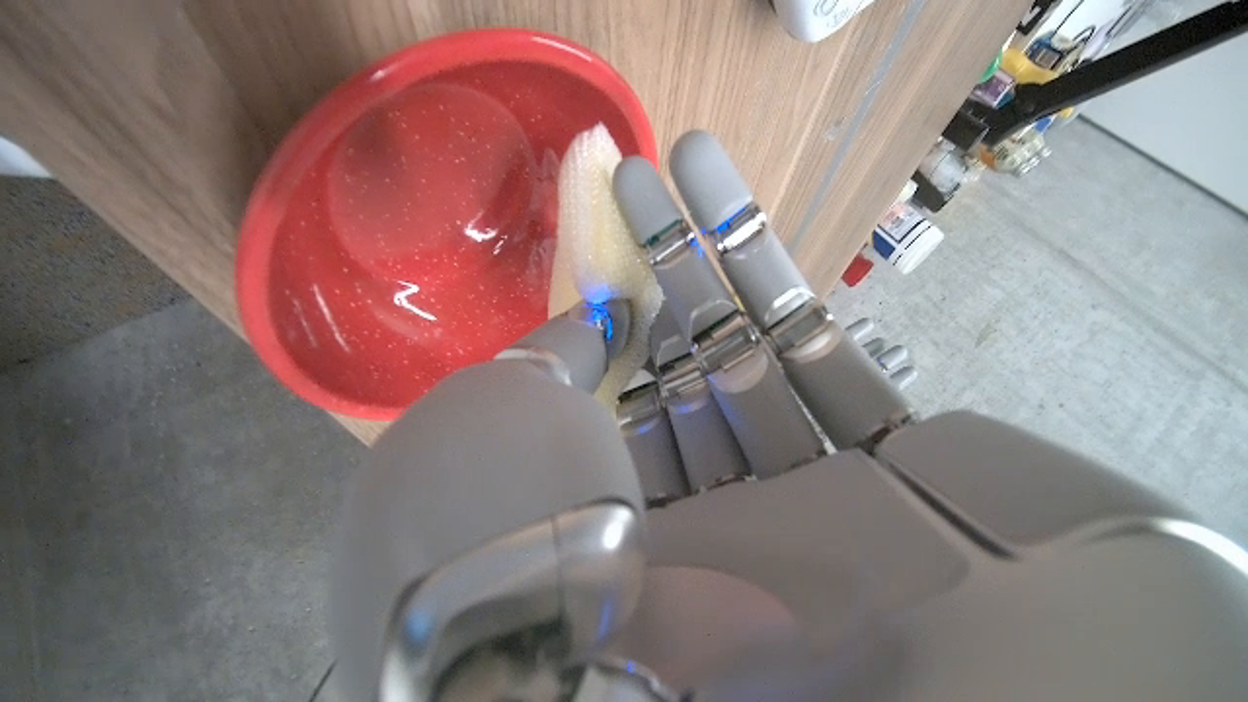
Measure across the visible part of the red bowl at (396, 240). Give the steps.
Actual span ≈ 13.9 cm
Edges: (300, 395), (547, 35)
Apparent span = √((547 − 300)² + (395 − 35)²) = 437 px
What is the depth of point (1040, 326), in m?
1.159
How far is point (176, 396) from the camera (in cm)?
91.1
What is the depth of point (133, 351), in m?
0.948
